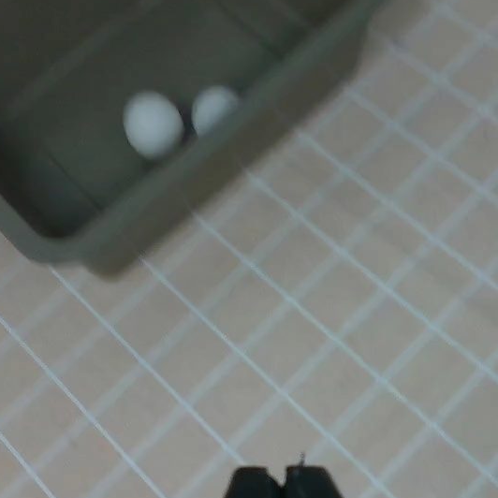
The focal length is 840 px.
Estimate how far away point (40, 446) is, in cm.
52.7
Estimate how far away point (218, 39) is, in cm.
63.9
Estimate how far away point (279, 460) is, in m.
0.503
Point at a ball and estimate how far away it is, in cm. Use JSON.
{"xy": [152, 114], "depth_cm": 57.5}
